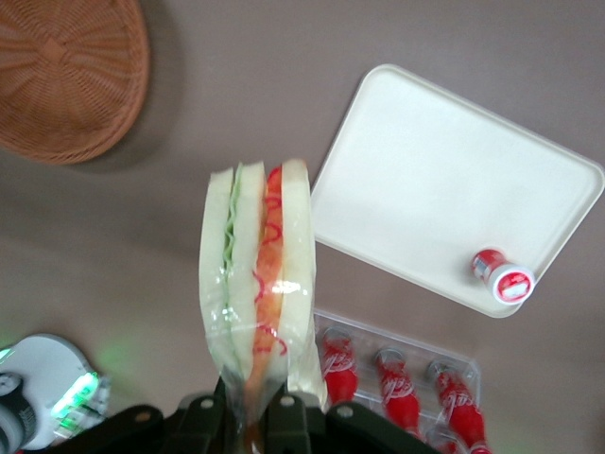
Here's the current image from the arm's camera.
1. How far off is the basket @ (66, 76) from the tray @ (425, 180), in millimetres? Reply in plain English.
The direct distance between the tray @ (425, 180) and the basket @ (66, 76) works out to 528 millimetres.
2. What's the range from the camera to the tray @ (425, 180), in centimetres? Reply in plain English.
The distance from the camera to the tray @ (425, 180) is 53.5 centimetres.
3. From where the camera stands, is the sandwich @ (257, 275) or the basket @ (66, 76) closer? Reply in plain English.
Of the sandwich @ (257, 275) and the basket @ (66, 76), nearest the camera position is the sandwich.
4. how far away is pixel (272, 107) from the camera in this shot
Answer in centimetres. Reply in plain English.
The camera is separated from pixel (272, 107) by 51.9 centimetres.
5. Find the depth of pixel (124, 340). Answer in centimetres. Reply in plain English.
Pixel (124, 340) lies at roughly 65.4 centimetres from the camera.
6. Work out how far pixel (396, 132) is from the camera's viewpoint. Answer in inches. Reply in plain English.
Seen from the camera, pixel (396, 132) lies at a depth of 20.4 inches.
